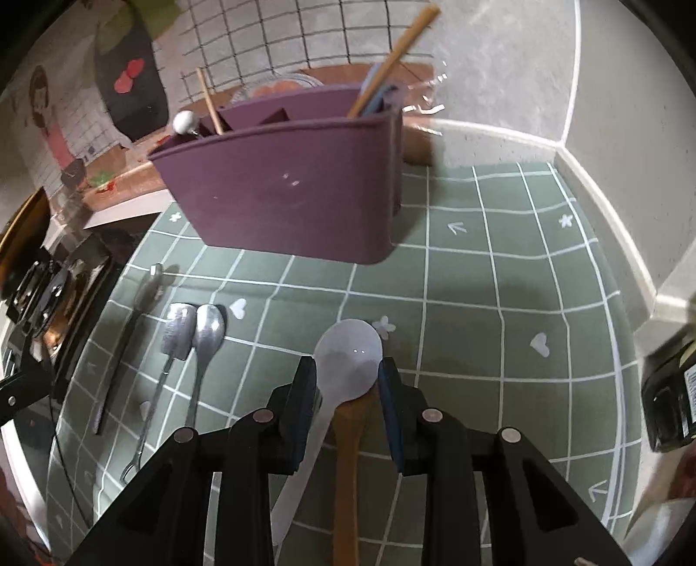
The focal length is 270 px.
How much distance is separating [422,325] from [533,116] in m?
0.244

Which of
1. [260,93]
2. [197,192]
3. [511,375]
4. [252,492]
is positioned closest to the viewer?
[252,492]

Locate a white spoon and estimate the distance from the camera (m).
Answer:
(348, 353), 0.138 m

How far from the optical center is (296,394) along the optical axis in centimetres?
9.0

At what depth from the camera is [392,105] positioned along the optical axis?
10.7 centimetres

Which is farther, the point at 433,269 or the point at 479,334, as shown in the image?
the point at 433,269

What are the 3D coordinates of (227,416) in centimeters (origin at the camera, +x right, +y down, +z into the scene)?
(-7.0, 7.1, 13.5)

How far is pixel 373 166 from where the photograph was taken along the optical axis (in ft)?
0.405

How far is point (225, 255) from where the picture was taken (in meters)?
0.214

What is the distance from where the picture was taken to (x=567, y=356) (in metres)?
0.119

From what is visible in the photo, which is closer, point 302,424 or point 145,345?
point 302,424

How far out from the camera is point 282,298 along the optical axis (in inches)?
6.96

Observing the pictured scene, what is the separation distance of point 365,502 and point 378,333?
9.4 cm

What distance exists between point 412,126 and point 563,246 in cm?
17.7

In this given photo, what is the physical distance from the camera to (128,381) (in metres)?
0.153

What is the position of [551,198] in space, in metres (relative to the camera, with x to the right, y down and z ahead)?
(0.181, -0.086, 0.173)

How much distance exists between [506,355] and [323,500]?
12.7cm

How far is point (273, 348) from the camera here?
0.514ft
